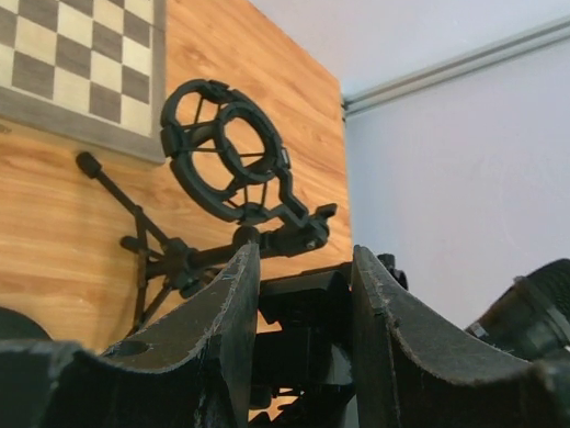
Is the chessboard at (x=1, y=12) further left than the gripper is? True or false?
true
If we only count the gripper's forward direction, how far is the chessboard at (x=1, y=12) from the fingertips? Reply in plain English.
Approximately 24.5 centimeters.
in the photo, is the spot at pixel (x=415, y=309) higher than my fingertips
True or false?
False.
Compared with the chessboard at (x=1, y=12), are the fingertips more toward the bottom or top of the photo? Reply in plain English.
The fingertips are nearer the bottom of the photo than the chessboard at (x=1, y=12).
